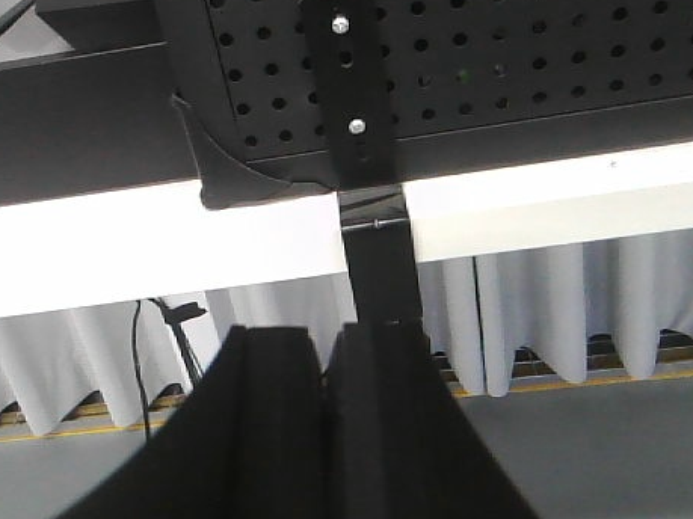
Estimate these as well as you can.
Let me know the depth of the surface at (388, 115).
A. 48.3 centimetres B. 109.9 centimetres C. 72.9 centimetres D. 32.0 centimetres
D
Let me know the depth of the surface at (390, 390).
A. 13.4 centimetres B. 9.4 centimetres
B
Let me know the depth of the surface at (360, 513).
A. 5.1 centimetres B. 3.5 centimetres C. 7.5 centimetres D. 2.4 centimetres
C
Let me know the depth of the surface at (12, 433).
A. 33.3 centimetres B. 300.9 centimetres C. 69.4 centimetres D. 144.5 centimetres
D
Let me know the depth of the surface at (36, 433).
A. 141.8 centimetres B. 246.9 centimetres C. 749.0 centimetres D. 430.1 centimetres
A
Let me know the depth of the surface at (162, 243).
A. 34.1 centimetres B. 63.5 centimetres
A
